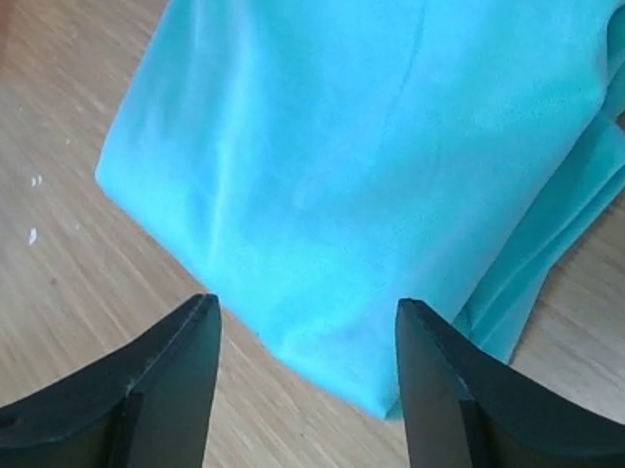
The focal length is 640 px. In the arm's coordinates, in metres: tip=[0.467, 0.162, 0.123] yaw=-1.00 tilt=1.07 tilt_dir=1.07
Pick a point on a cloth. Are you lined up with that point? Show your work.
Cloth: pixel (384, 83)
Going straight down, the gripper lands at: (477, 289)
Gap right in the image: about -0.024 m
Gap up in the image: about 0.069 m
Image right, in the arm's axes = (cos(yaw), sin(yaw)) = (cos(-1.00), sin(-1.00)) = (0.540, -0.841)
Image up, in the arm's axes = (-sin(yaw), cos(yaw)) = (0.841, 0.540)
Move = gap right * image right + gap up * image up = -0.024 * (0.540, -0.841) + 0.069 * (0.841, 0.540) = (0.045, 0.057) m
Target = tip + move = (0.467, 0.162) + (0.045, 0.057) = (0.512, 0.219) m
Length of the move = sqrt(0.045^2 + 0.057^2) = 0.073 m
Lined up (within 0.02 m)? 0.073 >= 0.02, so no
